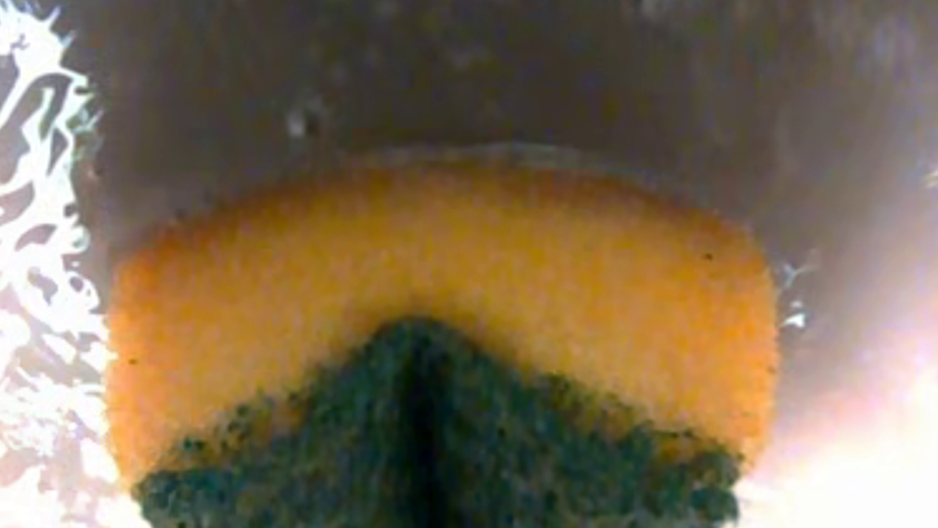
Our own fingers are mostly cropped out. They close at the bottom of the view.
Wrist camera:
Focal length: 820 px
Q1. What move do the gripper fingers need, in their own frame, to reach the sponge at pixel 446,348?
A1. 0.2 cm right, 3.5 cm up, 1.7 cm back.

